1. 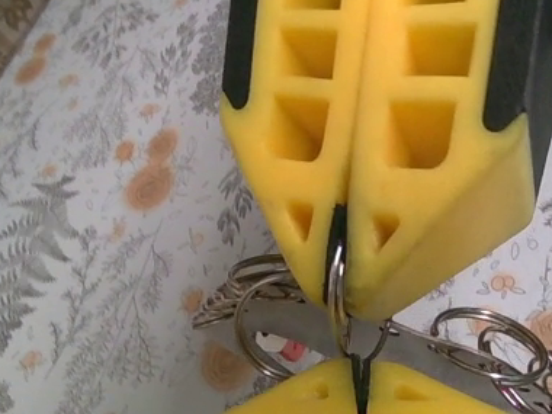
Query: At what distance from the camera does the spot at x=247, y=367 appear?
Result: 36.5 centimetres
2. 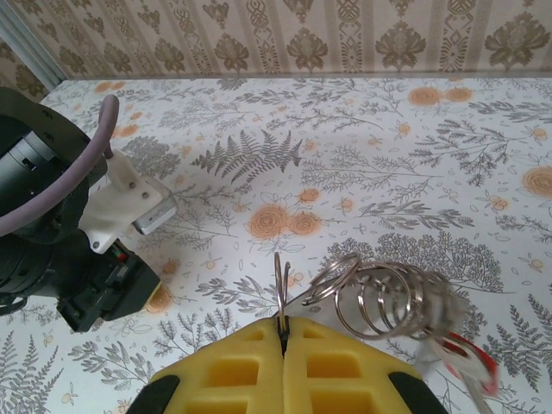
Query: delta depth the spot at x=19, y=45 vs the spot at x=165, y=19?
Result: 14.6 centimetres
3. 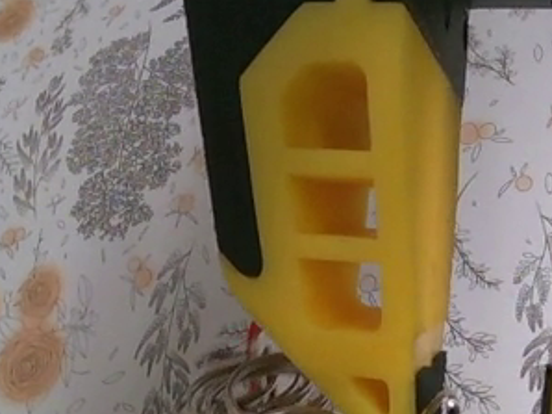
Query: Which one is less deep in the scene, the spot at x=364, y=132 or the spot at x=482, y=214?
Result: the spot at x=364, y=132
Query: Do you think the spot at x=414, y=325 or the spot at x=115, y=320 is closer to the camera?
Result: the spot at x=414, y=325
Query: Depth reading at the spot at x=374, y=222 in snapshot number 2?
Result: 34.6 centimetres
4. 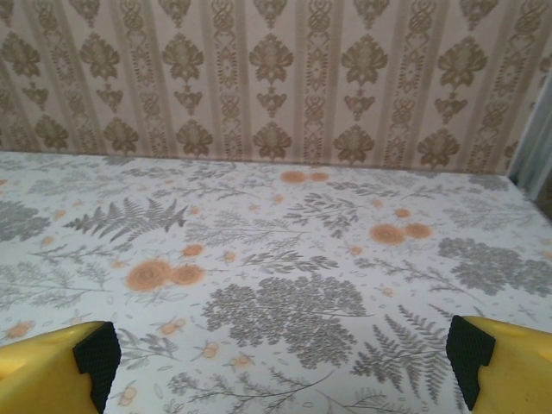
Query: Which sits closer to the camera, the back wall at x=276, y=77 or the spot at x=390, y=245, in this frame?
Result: the spot at x=390, y=245
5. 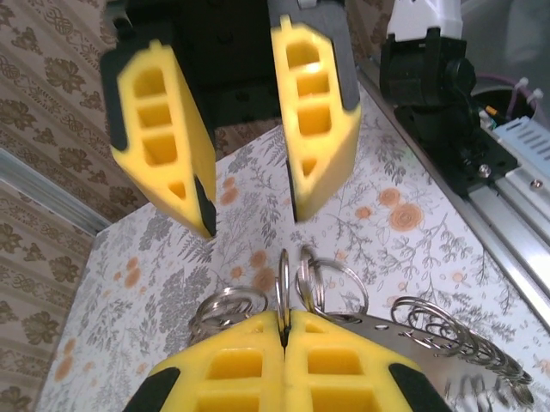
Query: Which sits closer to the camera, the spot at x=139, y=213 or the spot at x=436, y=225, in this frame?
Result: the spot at x=436, y=225
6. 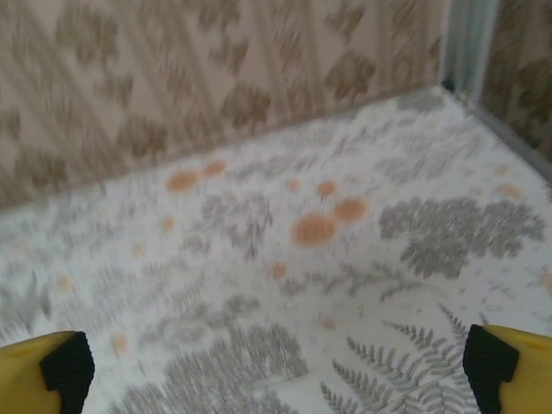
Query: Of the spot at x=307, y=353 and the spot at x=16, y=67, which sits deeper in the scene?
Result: the spot at x=16, y=67
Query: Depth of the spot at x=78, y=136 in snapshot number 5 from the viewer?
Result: 70.9 centimetres
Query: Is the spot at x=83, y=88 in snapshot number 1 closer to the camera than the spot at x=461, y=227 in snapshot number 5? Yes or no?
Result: no
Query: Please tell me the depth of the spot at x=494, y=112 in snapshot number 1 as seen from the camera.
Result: 7.5 centimetres
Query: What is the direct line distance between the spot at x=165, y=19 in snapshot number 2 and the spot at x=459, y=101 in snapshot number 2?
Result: 49.5 centimetres
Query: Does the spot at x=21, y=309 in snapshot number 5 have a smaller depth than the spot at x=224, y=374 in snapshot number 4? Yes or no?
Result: no
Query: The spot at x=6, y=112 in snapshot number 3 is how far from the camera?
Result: 52.1 centimetres
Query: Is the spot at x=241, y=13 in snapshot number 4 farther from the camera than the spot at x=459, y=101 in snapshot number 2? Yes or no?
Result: yes
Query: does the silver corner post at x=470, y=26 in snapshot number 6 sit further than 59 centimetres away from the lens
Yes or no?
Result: no
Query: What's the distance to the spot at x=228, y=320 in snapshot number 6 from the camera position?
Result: 31.2 centimetres
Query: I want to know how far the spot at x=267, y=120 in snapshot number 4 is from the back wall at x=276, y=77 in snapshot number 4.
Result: 7.3 centimetres
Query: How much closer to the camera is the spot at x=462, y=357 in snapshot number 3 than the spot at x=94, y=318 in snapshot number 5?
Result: 30.0 centimetres
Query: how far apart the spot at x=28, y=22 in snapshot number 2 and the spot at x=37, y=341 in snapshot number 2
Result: 69.4 centimetres
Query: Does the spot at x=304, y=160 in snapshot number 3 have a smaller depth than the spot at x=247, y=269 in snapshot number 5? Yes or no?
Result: yes
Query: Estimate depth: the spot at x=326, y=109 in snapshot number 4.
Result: 55.3 centimetres
